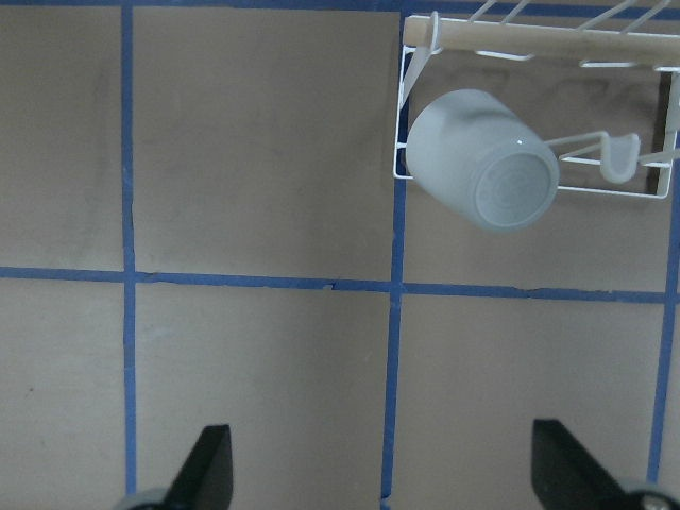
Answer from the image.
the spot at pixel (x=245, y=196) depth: 43 cm
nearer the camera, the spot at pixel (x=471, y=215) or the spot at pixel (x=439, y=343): The spot at pixel (x=471, y=215)
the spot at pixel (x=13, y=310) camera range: 45 cm
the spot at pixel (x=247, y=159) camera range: 43 cm
